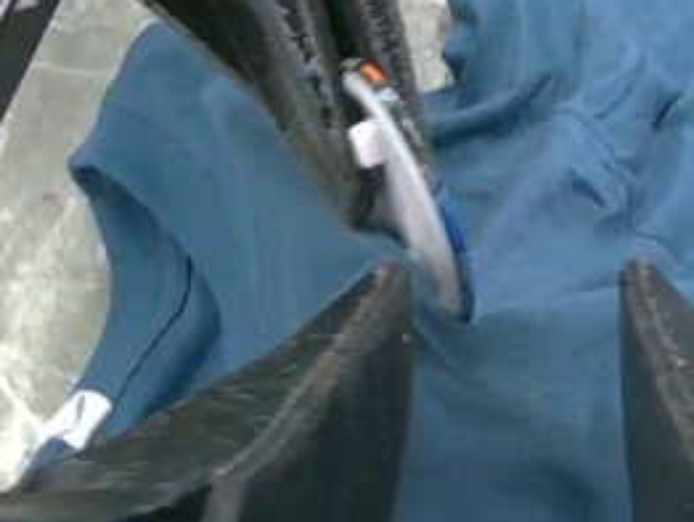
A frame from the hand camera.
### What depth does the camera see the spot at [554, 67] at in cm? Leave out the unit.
32.5

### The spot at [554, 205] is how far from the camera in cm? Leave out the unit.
30.6

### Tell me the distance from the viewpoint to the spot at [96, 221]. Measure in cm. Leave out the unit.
34.9

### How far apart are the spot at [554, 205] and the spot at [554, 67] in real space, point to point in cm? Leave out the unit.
5.0

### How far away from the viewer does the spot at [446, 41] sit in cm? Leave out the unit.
34.1

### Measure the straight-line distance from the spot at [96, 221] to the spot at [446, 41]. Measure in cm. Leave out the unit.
12.5

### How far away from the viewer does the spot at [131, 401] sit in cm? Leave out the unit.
30.5

